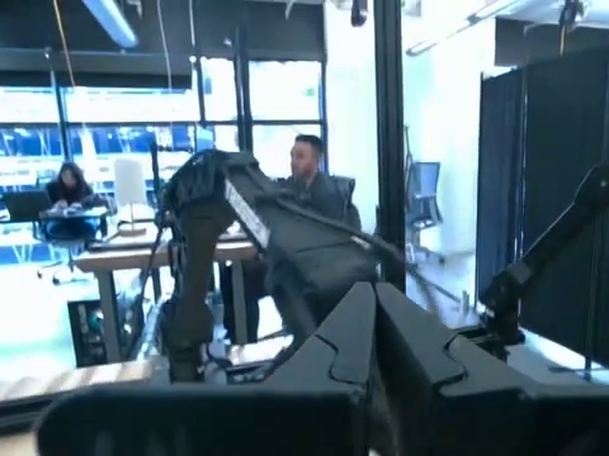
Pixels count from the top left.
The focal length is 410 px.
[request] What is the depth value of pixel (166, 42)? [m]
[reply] 4.05
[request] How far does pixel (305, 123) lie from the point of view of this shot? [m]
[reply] 4.17
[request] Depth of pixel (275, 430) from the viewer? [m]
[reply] 0.04
